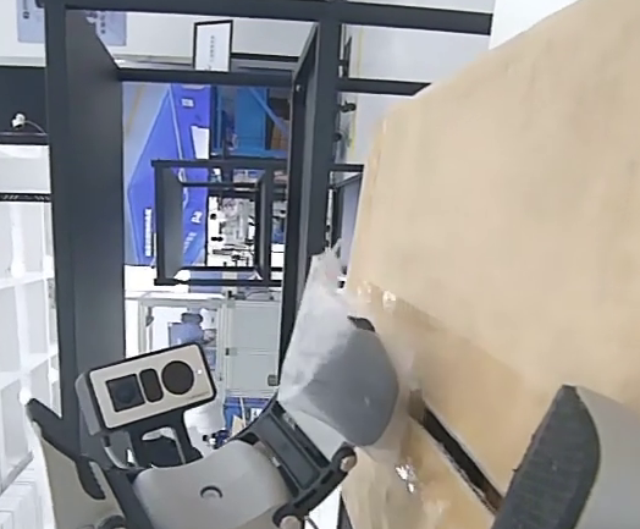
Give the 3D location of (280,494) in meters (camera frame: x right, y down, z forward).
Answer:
(-0.016, 0.093, 0.222)

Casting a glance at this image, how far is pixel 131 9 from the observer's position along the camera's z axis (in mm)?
739

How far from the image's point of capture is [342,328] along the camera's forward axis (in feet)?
0.732

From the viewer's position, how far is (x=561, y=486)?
81 millimetres

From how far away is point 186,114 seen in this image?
3.718m

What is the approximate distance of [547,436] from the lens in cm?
9.0

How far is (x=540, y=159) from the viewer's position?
162mm

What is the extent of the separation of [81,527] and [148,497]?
0.037 metres

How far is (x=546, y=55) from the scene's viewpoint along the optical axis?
0.518ft

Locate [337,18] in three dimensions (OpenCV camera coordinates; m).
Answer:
(0.019, -0.291, 0.784)

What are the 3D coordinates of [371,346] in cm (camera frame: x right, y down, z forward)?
(1.9, 3.3, 22.0)

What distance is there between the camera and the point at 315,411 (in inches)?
8.82

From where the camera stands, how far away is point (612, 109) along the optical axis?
13.1 cm
